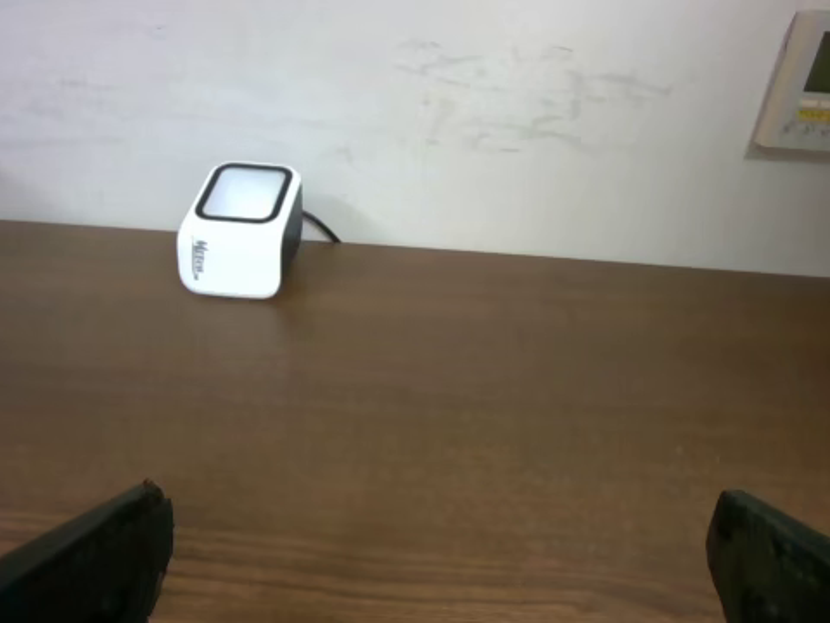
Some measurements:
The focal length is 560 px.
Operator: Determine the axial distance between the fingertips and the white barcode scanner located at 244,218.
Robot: 16.0 in
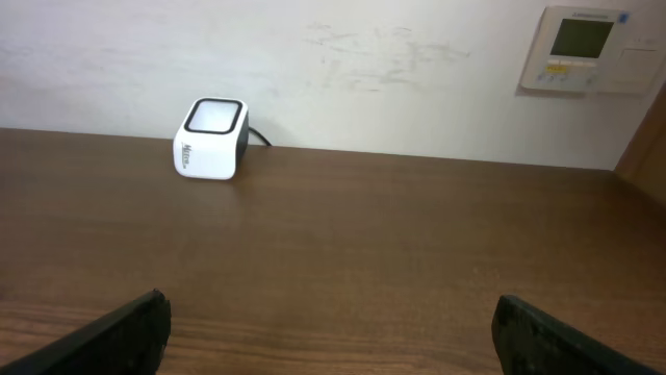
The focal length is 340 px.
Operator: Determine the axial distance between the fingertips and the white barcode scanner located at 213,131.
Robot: 16.0 in
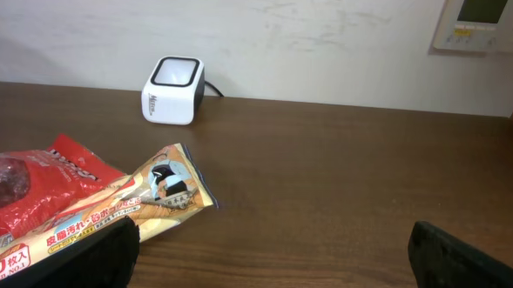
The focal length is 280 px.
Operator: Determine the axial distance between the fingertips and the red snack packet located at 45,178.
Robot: 6.3 in
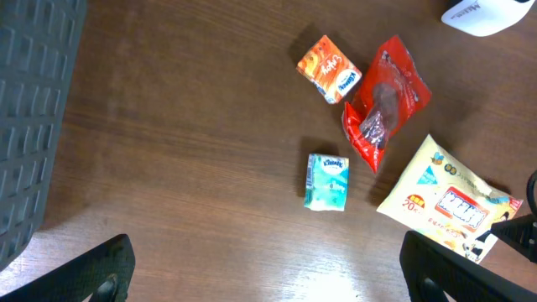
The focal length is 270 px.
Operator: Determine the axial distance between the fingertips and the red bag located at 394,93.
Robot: 11.5 in
